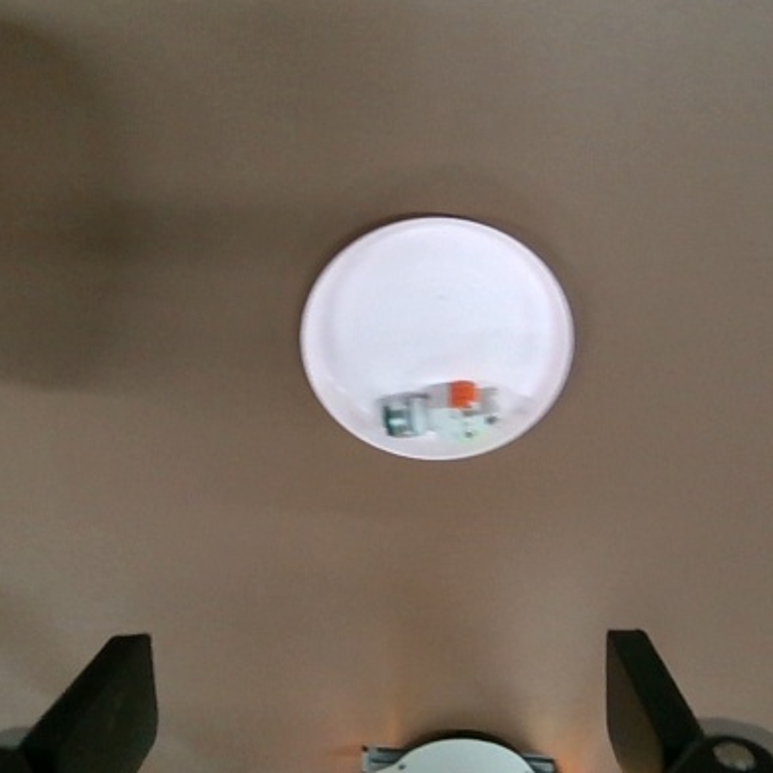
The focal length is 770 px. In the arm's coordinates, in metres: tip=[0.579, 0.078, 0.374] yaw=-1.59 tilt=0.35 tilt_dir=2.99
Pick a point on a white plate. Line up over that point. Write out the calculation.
White plate: at (429, 302)
Going straight down, the gripper lands at: (434, 199)
Offset right in the picture ≈ -0.005 m
Offset up in the picture ≈ -0.070 m
Picture right, in the arm's axes = (cos(yaw), sin(yaw)) = (cos(-1.59), sin(-1.59)) = (-0.019, -1.000)
Picture up, in the arm's axes = (-sin(yaw), cos(yaw)) = (1.000, -0.019)
Move = offset right × picture right + offset up × picture up = -0.005 × (-0.019, -1.000) + (-0.070) × (1.000, -0.019) = (-0.070, 0.006) m
Target = tip + move = (0.579, 0.078) + (-0.070, 0.006) = (0.509, 0.084) m
Distance to move = √((-0.070)² + 0.006²) = 0.070 m
Lined up already (within 0.02 m)? 0.070 ≥ 0.02, so no
